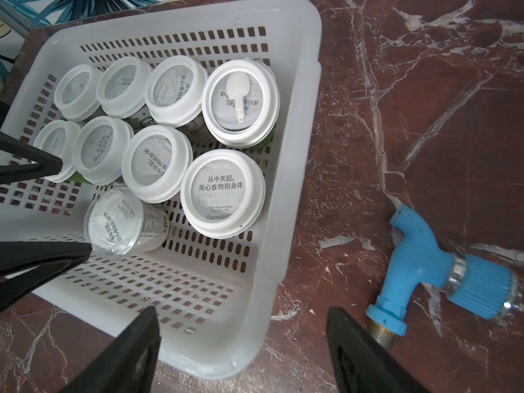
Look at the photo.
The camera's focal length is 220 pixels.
Query: How much does the wrist need to advance for the fingertips to be even with the blue tap at 418,258? Measure in cm. Leave out the unit.
Result: 7.5
Query: Is the gripper more to the left than the blue tap at 418,258 is? Answer yes or no.
Result: yes
